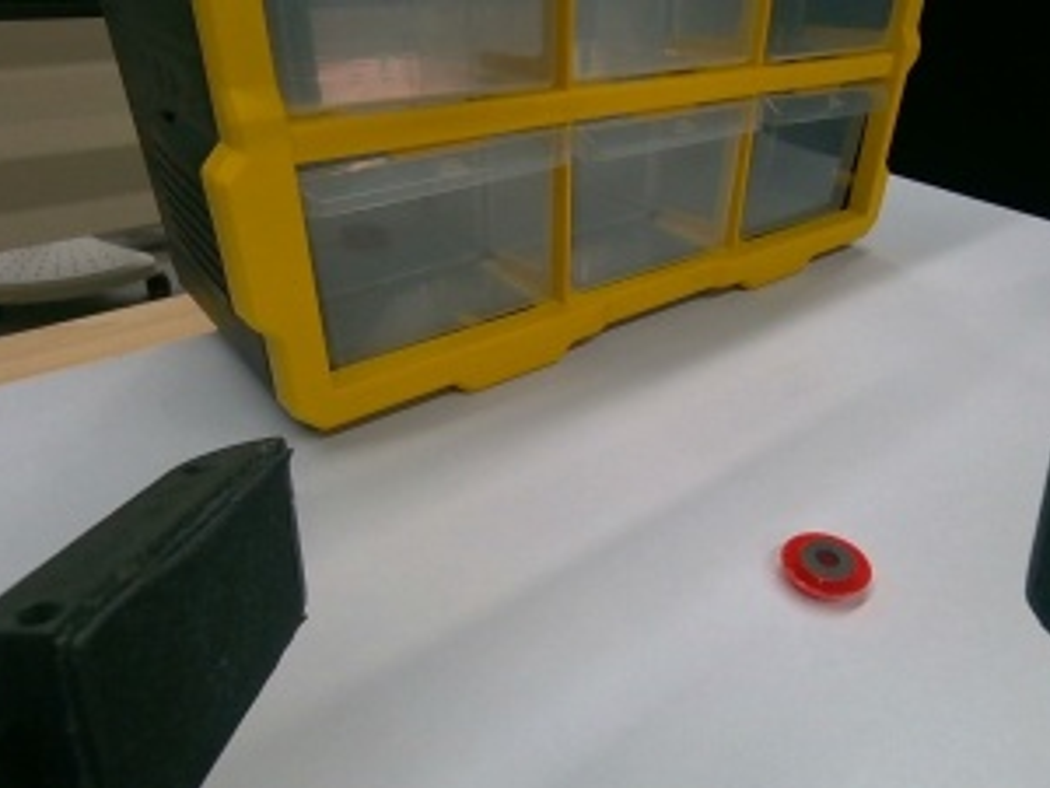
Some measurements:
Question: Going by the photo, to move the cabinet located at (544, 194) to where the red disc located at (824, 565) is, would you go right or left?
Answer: Right

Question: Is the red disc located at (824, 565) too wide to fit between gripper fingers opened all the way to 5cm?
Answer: Nope

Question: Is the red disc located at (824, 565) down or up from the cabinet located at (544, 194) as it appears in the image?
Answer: Down

